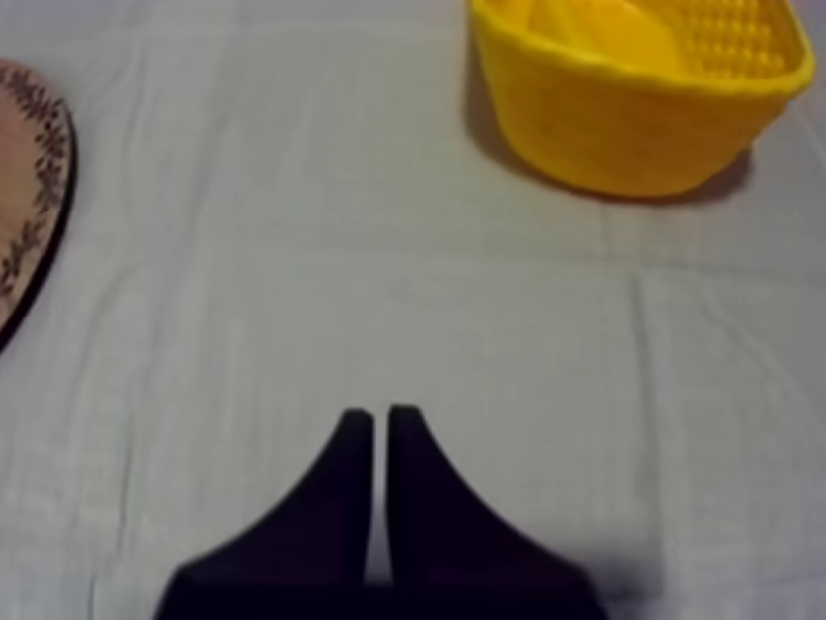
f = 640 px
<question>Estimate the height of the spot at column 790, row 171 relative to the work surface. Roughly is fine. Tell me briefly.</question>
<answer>Its height is 0 centimetres.</answer>
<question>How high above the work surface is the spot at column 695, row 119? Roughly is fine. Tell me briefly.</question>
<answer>It's 8 centimetres up.</answer>
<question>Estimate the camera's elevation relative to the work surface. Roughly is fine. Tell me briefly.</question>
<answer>It's 27 centimetres up.</answer>
